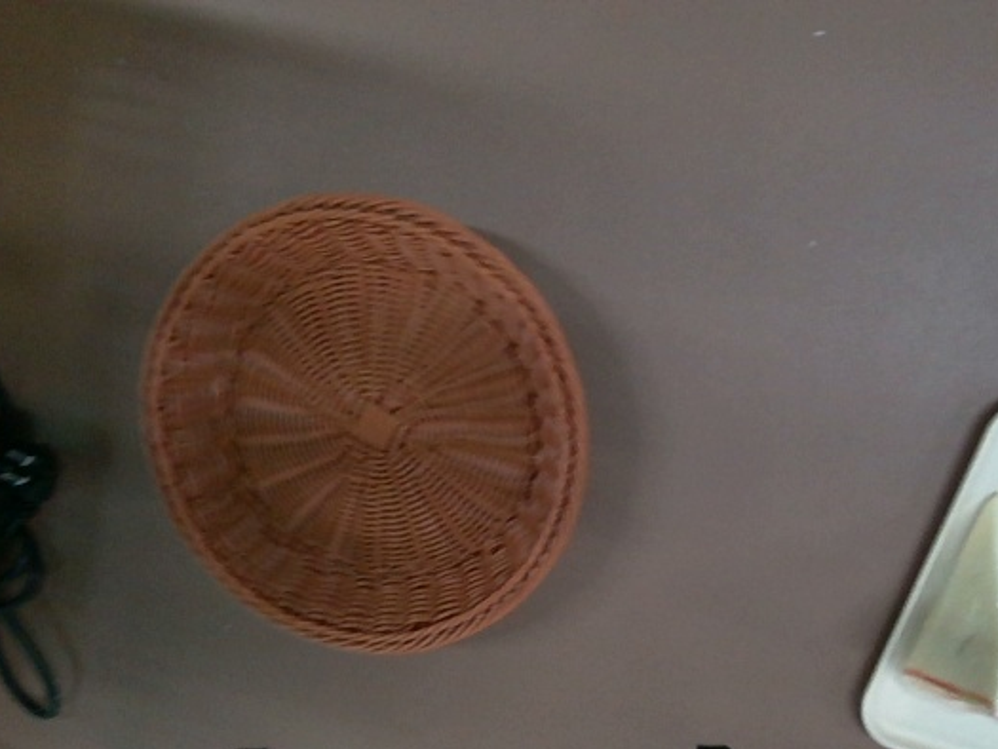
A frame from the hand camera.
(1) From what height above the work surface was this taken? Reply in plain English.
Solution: The camera is at 19.4 inches.
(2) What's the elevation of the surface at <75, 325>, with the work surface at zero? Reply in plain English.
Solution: Its height is 0.0 inches.
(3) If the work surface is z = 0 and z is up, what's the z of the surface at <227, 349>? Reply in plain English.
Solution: It's 0.9 inches up.
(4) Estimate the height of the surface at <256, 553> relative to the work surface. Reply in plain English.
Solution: Its height is 1.4 inches.
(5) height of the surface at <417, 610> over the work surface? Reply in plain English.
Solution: Its height is 1.7 inches.
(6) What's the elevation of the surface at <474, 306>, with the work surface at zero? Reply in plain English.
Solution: Its height is 0.6 inches.
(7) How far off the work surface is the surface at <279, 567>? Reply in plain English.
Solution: Its height is 1.3 inches.
